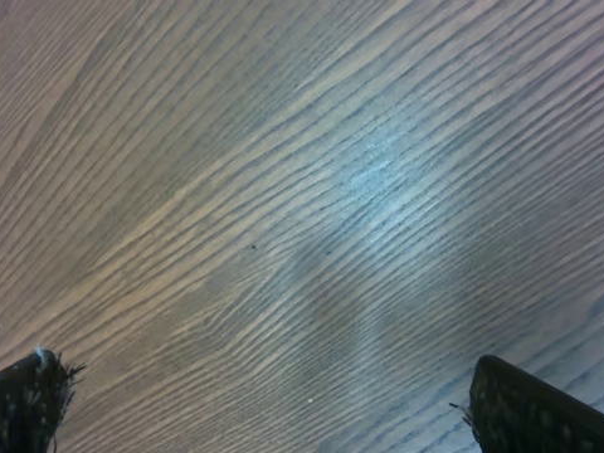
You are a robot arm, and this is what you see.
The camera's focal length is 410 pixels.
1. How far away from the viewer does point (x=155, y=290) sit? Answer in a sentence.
The depth of point (x=155, y=290) is 25 cm.
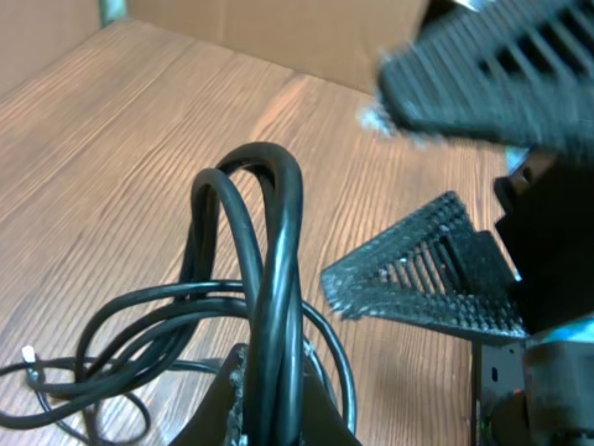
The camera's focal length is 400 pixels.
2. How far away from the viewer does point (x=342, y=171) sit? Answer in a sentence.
The depth of point (x=342, y=171) is 64 cm.
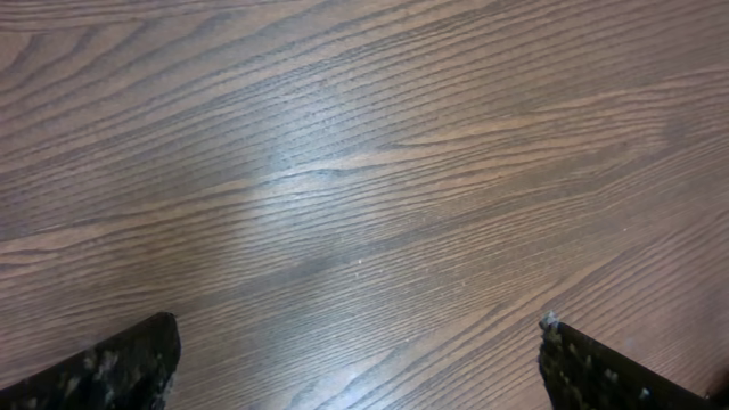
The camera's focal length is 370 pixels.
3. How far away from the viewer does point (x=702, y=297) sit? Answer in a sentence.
The depth of point (x=702, y=297) is 42 cm.
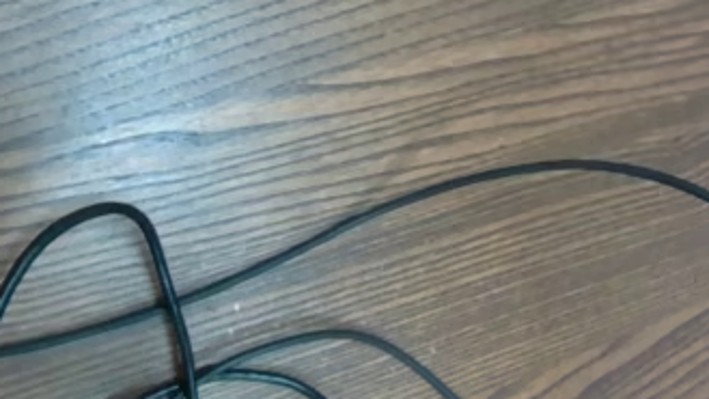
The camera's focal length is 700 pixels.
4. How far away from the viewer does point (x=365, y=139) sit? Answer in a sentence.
The depth of point (x=365, y=139) is 32 cm.
